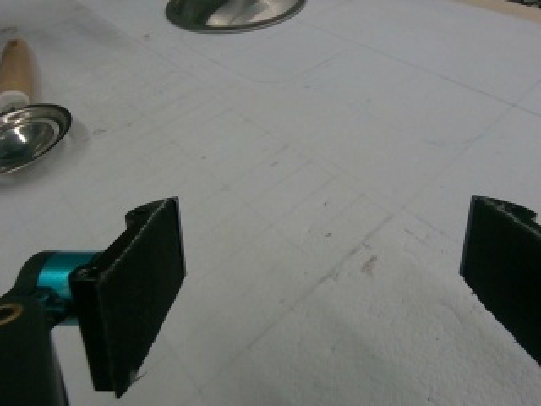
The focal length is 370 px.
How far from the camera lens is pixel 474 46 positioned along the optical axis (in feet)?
0.947

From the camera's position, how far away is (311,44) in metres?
0.312

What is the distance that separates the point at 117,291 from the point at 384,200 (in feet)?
0.494

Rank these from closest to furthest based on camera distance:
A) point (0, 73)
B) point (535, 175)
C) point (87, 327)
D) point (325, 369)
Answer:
1. point (87, 327)
2. point (325, 369)
3. point (535, 175)
4. point (0, 73)

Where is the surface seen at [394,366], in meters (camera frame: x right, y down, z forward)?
(0.047, 0.061, 0.136)

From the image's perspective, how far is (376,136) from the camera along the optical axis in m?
0.225

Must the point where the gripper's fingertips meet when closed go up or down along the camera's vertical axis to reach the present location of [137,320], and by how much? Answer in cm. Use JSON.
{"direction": "down", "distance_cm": 1.8}

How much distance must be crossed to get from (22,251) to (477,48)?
1.116 feet

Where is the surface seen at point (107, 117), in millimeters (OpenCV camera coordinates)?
(-116, -61, 264)

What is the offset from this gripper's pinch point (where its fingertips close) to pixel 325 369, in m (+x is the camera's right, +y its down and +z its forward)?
(0.008, 0.056, 0.026)

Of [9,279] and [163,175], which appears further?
[163,175]

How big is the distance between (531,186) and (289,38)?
229mm

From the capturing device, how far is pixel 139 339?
76 mm

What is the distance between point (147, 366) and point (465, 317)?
12.8 centimetres

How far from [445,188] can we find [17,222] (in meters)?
0.231

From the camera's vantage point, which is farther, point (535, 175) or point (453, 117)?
point (453, 117)

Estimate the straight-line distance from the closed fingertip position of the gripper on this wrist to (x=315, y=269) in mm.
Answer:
60

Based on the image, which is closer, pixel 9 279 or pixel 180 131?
pixel 9 279

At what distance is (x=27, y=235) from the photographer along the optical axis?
0.642ft

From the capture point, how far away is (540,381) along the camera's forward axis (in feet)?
0.418

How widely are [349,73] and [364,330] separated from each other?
0.655 ft

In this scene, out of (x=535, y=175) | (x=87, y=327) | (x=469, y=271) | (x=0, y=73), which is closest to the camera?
(x=87, y=327)

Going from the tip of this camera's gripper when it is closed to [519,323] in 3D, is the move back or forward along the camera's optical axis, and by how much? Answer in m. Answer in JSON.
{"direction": "back", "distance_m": 0.032}

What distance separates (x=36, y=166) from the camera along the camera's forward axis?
234mm

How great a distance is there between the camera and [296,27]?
0.338m

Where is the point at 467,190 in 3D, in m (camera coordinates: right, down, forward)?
(0.104, -0.007, 0.190)

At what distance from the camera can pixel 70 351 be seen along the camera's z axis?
0.145m
